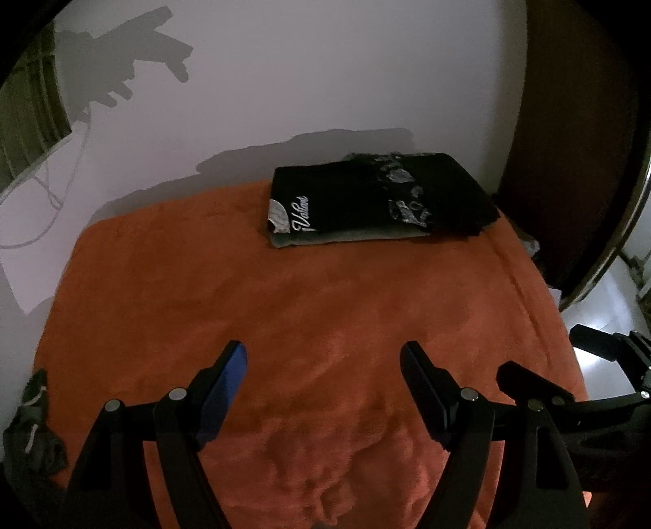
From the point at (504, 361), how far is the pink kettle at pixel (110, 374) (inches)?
Not found
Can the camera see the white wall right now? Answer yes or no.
Yes
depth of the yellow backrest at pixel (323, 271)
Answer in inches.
Not in the image
